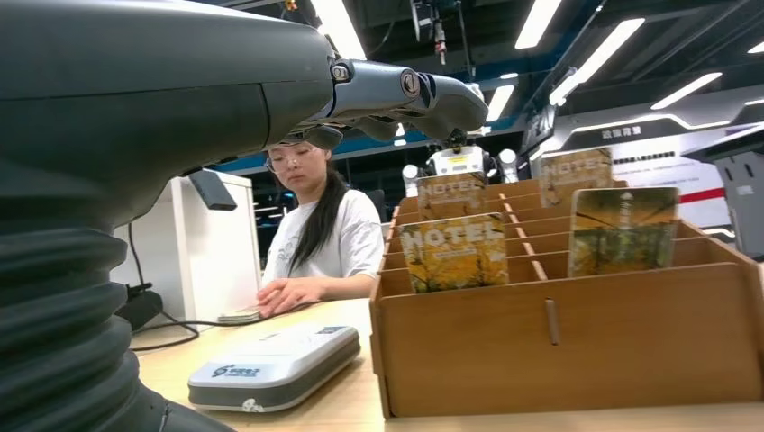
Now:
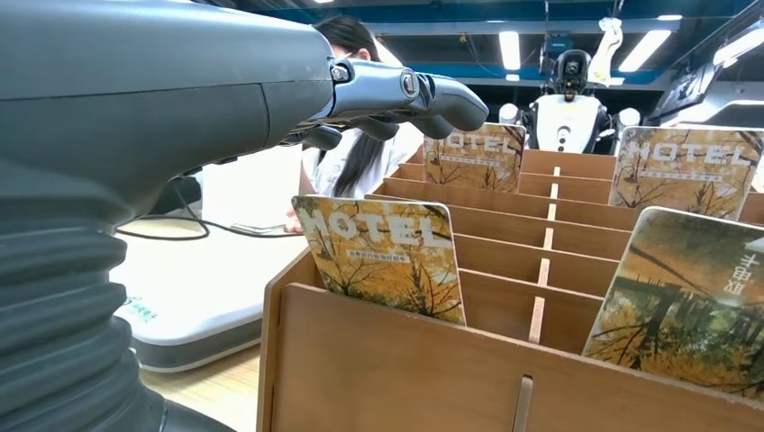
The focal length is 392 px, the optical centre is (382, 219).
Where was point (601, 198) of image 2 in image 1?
[537, 204]
